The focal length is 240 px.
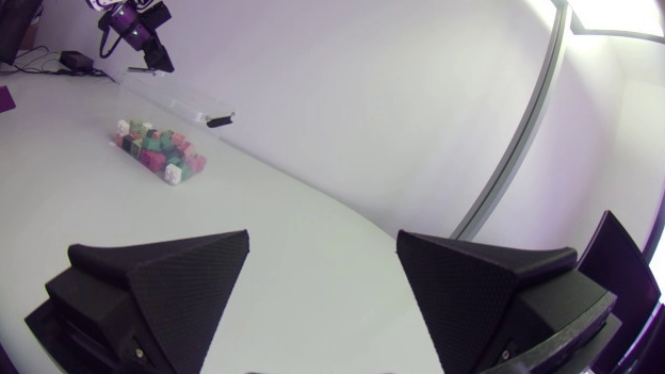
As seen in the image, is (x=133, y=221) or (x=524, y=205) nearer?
(x=133, y=221)

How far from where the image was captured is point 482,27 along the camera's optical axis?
64.5 centimetres

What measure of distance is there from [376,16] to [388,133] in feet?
1.353

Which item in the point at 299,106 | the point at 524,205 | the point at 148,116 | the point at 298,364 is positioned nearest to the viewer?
the point at 298,364

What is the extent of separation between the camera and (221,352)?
0.220 metres

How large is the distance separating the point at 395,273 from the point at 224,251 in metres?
0.602

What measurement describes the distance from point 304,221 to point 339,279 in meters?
0.193

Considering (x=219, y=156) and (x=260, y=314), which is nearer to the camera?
(x=260, y=314)

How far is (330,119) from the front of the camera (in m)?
0.780

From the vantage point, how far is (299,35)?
672 mm

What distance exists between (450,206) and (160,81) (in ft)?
3.592

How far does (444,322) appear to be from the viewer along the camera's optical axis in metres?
0.065

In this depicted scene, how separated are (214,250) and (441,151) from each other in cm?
88.5

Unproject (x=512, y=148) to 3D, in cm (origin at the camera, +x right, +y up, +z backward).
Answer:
(54.7, 10.8, -58.4)

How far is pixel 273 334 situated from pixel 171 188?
35.2cm

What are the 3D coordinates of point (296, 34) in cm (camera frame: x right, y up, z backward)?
(-11.4, 49.4, -67.0)

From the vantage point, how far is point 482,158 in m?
0.835

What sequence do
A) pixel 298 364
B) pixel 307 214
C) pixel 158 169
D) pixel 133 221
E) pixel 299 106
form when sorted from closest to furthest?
pixel 298 364 → pixel 133 221 → pixel 158 169 → pixel 307 214 → pixel 299 106

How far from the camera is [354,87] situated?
74.3 centimetres

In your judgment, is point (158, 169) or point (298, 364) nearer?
point (298, 364)

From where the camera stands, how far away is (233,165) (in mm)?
670

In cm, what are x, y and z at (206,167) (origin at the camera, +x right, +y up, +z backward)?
(-32.9, 4.7, -57.2)

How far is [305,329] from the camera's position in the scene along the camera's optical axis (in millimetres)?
322
